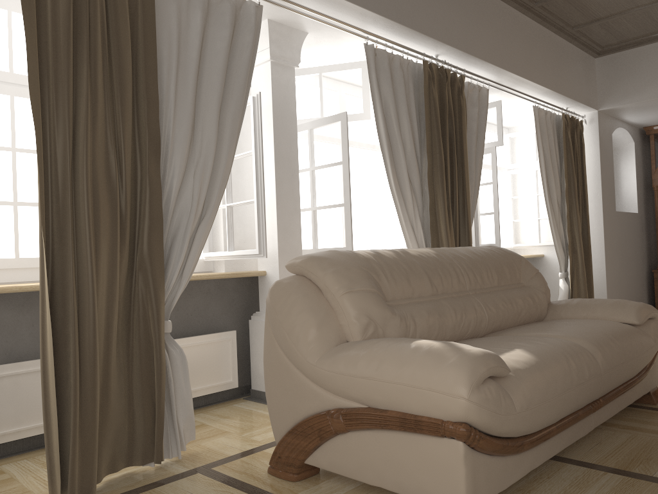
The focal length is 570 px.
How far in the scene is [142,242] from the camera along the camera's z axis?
2.39 m

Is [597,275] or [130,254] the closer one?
[130,254]

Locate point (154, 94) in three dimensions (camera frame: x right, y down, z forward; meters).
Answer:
(-0.75, -0.65, 2.44)

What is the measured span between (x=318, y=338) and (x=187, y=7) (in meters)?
1.66

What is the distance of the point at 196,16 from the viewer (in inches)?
106

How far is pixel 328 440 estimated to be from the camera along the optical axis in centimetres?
210

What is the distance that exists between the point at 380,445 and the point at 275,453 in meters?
0.55

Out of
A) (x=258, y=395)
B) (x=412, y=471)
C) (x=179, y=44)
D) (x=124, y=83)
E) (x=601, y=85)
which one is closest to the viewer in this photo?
(x=412, y=471)

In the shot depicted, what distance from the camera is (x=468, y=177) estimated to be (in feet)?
13.8

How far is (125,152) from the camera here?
7.66 feet

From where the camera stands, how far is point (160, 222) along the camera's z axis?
2.43 m

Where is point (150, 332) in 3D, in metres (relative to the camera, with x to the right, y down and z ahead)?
(-0.76, 0.36, 2.41)

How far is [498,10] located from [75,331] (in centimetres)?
395

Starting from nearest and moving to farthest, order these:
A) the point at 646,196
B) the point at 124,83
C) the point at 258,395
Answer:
the point at 124,83
the point at 258,395
the point at 646,196

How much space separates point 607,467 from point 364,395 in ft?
3.53

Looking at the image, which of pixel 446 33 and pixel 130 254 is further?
pixel 446 33

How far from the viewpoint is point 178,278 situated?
8.57 feet

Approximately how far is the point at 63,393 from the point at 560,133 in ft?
17.1

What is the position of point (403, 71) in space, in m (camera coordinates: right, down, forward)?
(0.51, -1.19, 3.88)

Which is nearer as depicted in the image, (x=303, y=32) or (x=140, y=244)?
(x=140, y=244)

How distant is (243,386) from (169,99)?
1923 millimetres

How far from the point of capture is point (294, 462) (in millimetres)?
2206

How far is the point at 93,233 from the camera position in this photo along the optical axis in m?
2.21
